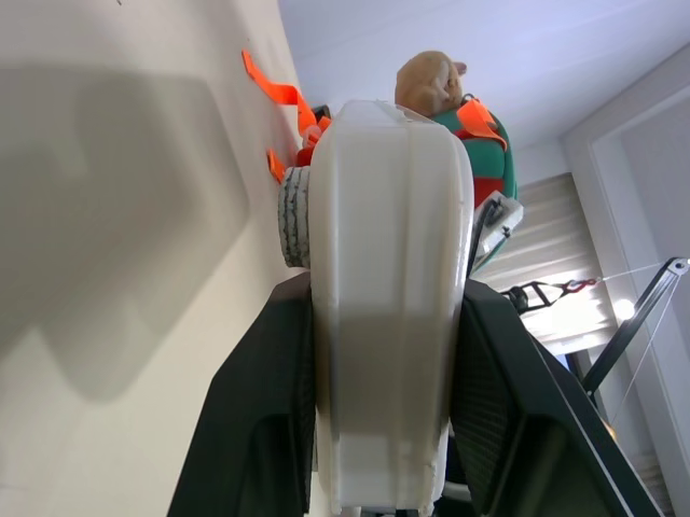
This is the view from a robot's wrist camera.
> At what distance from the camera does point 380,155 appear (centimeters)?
6.9 cm
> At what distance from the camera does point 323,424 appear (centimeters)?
8.3 cm
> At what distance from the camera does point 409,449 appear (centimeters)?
8.3 cm
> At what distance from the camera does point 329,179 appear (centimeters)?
7.0 cm
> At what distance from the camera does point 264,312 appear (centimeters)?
7.5 cm
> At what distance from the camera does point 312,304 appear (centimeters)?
7.6 cm
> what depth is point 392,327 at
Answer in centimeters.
7.2 cm
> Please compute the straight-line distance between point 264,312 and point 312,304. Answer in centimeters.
0.8 cm
